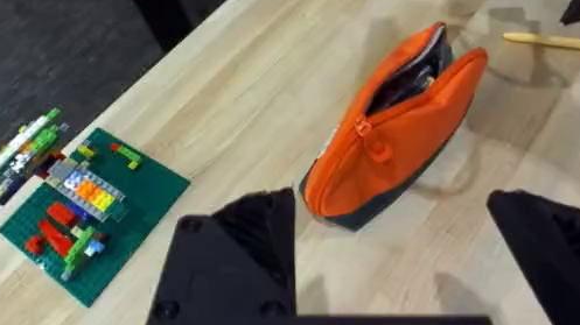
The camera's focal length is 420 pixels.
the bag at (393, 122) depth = 36.5 centimeters.
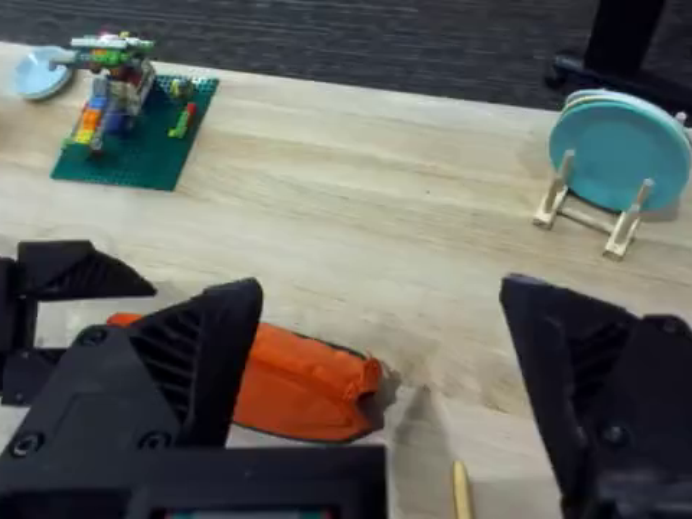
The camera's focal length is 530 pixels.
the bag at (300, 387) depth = 39.8 centimeters.
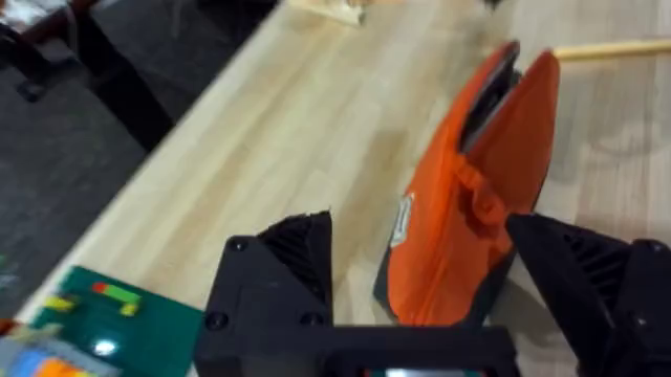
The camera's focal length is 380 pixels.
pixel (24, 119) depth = 214.3 centimeters.
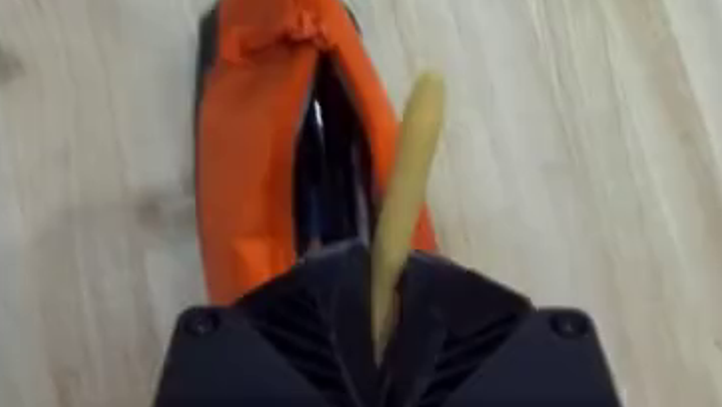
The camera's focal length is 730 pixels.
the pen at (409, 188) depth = 19.0 centimeters.
